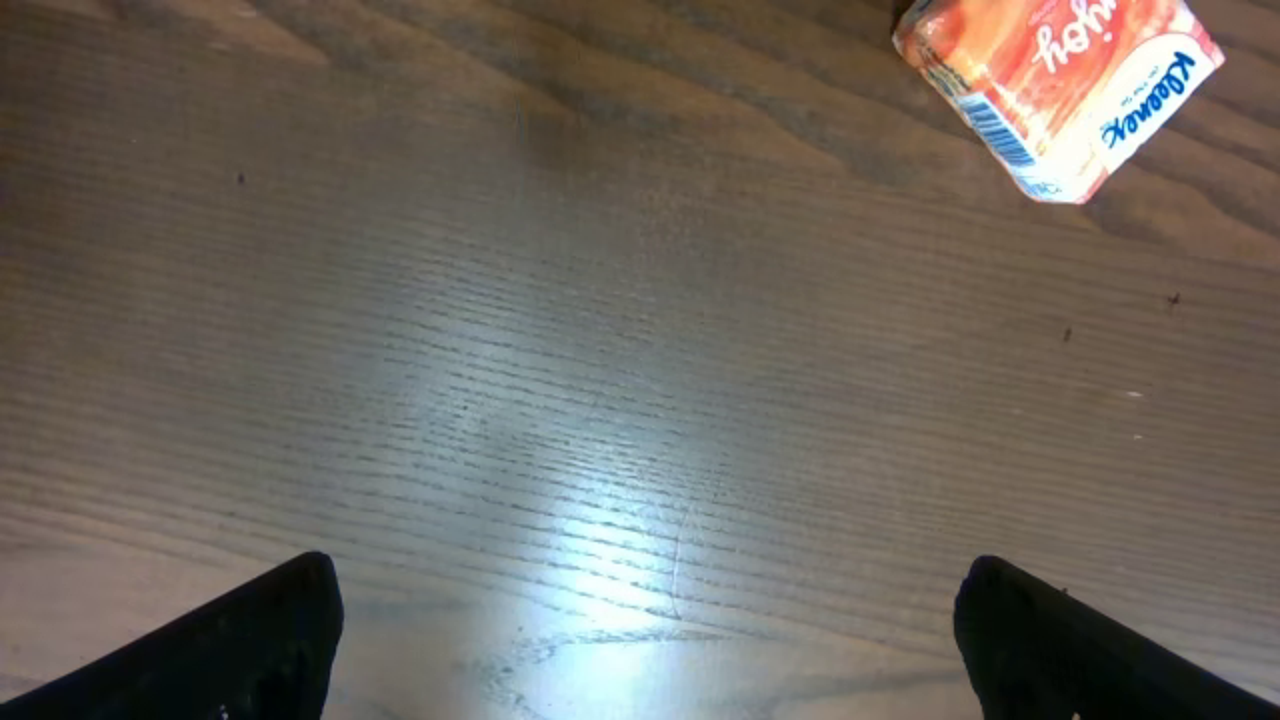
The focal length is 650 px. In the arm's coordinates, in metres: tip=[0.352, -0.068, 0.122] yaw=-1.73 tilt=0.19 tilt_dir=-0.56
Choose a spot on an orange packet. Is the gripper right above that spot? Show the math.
Orange packet: pixel (1065, 77)
Where the gripper would land: (612, 349)
Error right in the image ≈ 0.123 m
Error up in the image ≈ 0.086 m
Image right, in the arm's axes = (cos(yaw), sin(yaw)) = (cos(-1.73), sin(-1.73)) = (-0.159, -0.987)
Image up, in the arm's axes = (-sin(yaw), cos(yaw)) = (0.987, -0.159)
Move = error right × image right + error up × image up = 0.123 × (-0.159, -0.987) + 0.086 × (0.987, -0.159) = (0.065, -0.135) m
Goal = tip + move = (0.352, -0.068) + (0.065, -0.135) = (0.417, -0.203) m
Distance to move = √(0.065² + (-0.135)²) = 0.150 m
Lined up (within 0.02 m)? 0.150 ≥ 0.02, so no
